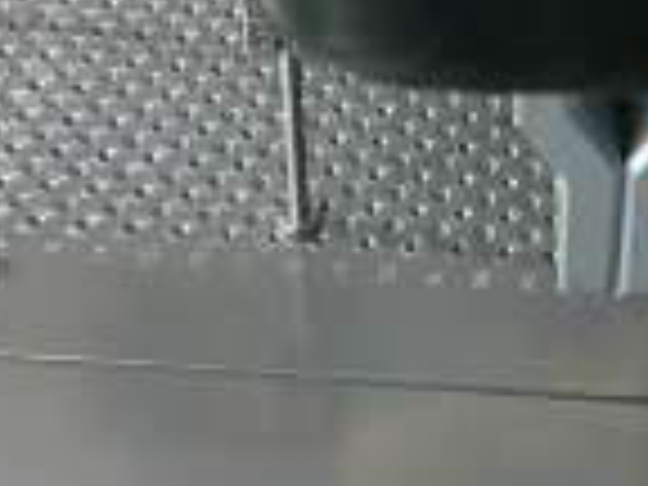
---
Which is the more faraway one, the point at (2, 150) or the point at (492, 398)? The point at (2, 150)
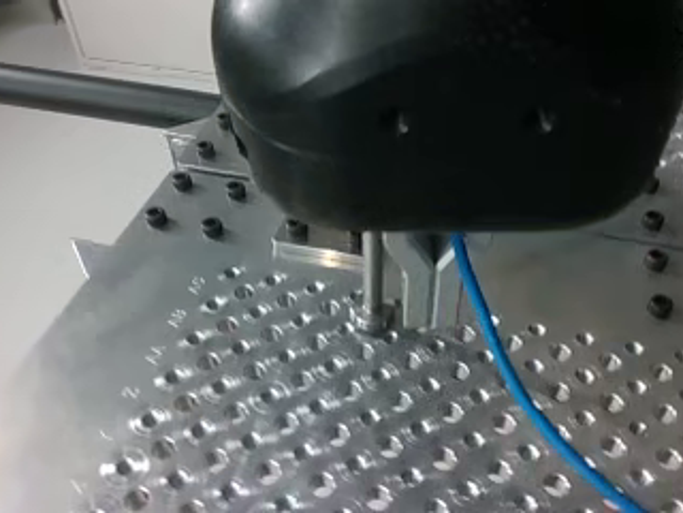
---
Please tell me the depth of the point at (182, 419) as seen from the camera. Approximately 9.8 in
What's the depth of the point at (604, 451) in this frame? Approximately 9.2 in
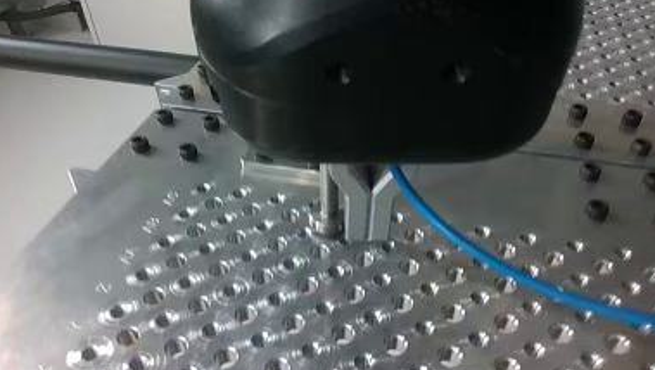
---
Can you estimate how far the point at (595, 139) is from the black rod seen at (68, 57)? Approximately 16.4 in
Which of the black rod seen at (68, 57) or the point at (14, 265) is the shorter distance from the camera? The point at (14, 265)
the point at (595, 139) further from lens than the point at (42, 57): No
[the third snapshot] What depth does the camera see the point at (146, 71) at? Approximately 17.5 in
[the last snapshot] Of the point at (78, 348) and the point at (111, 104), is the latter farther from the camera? Yes
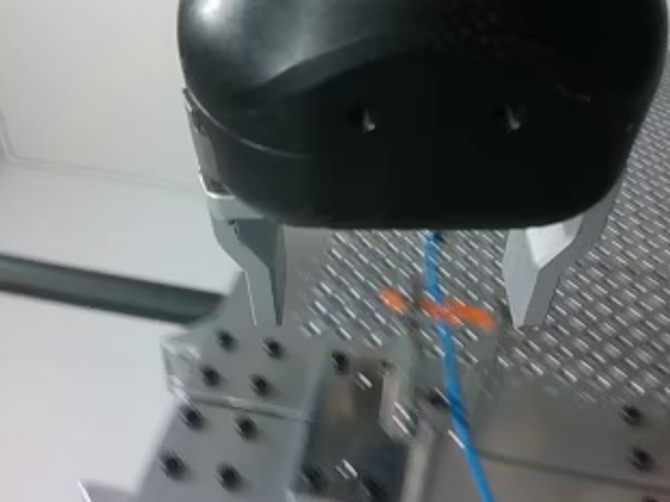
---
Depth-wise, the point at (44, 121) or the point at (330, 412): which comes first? The point at (330, 412)
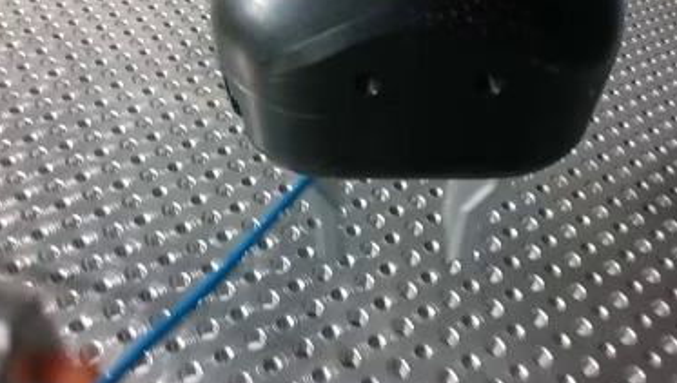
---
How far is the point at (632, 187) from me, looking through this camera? Approximately 12.6 in
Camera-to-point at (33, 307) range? Approximately 9.2 in
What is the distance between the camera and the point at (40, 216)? Approximately 10.6 in
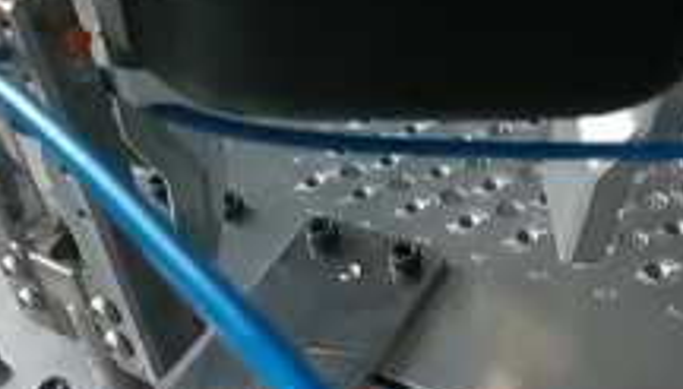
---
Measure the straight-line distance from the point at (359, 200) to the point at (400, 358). Approximately 2.9 in
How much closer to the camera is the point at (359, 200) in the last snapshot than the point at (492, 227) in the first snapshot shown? 10.5 in
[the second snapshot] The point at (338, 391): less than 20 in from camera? Yes
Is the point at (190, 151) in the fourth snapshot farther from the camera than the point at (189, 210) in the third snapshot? Yes
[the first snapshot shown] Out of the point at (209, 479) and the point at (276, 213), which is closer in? The point at (209, 479)
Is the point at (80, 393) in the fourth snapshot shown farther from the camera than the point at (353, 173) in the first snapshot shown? Yes
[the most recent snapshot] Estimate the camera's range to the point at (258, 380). Approximately 10.7 in
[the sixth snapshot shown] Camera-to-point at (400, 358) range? Approximately 10.9 in
